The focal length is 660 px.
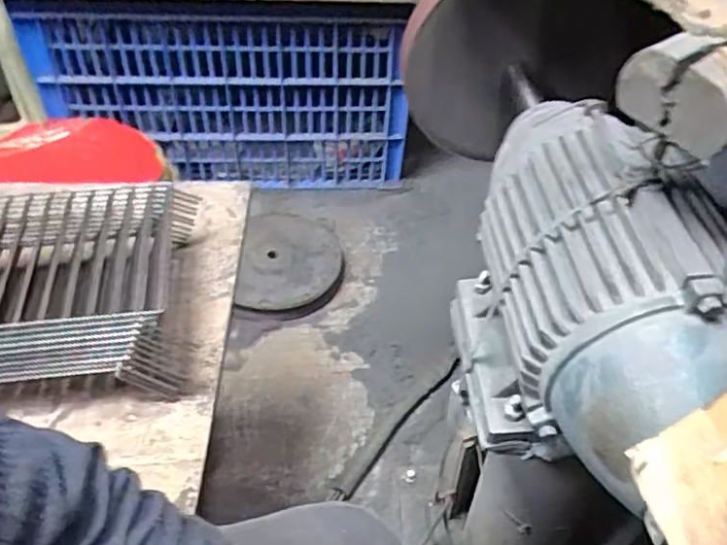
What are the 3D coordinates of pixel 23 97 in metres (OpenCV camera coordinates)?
(-0.749, -0.386, 1.488)

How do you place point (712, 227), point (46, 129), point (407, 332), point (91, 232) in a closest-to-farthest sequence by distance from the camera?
point (712, 227)
point (91, 232)
point (46, 129)
point (407, 332)

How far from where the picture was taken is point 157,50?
1.39 metres

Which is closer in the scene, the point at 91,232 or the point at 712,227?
the point at 712,227

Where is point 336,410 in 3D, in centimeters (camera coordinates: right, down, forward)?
(-4.8, 25.1, 120.9)

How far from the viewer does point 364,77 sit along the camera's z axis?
1.53 m

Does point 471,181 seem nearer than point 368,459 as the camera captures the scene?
No

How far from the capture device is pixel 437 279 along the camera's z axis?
4.754 ft

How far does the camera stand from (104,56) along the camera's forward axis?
4.637ft

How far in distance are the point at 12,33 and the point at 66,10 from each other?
0.14m

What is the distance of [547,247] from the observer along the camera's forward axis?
1.796 feet

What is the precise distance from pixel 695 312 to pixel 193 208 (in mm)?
524

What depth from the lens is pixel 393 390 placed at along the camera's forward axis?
4.098 ft

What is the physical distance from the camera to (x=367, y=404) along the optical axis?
4.006 ft

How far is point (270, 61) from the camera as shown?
4.806 feet

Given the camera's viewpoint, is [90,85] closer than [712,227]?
No

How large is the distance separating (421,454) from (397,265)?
49.1 cm

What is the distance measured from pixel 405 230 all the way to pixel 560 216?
104.5 centimetres

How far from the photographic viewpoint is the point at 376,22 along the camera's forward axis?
1427mm

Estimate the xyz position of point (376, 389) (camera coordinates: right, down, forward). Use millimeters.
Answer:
(25, 221, 1257)

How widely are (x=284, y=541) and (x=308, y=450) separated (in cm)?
63.9

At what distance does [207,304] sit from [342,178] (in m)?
1.05

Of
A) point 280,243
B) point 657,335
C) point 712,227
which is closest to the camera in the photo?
point 657,335
